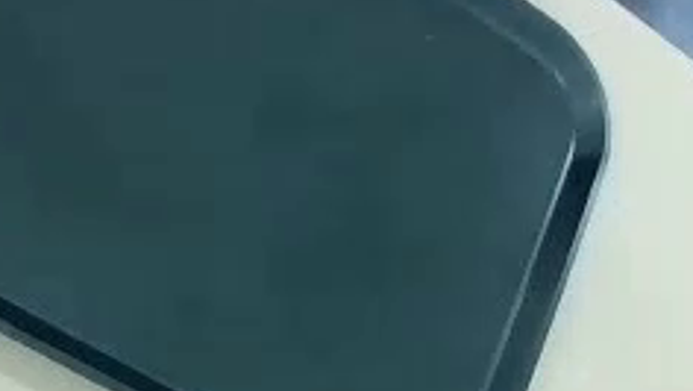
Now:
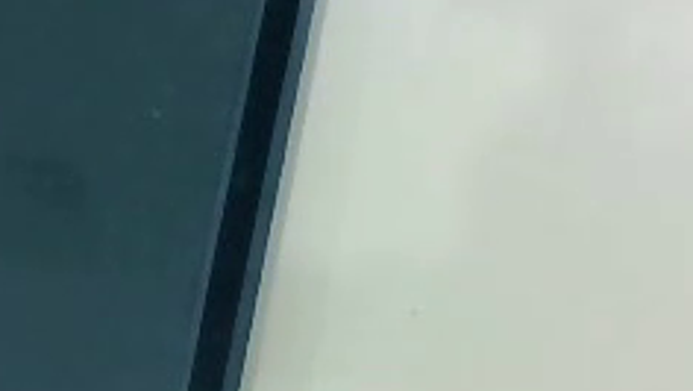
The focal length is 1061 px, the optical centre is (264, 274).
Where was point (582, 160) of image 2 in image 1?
[690, 339]
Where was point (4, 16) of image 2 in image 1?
[413, 146]
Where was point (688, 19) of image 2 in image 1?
out of view
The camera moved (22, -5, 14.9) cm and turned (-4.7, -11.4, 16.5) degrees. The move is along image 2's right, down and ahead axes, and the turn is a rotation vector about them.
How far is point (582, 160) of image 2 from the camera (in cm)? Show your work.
Match in image 1: (690, 339)
Lens distortion: too large to triangulate
Estimated depth ≈ 33.1 cm
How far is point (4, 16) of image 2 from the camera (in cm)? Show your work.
Match in image 1: (413, 146)
Lens distortion: too large to triangulate
Estimated depth ≈ 31.6 cm
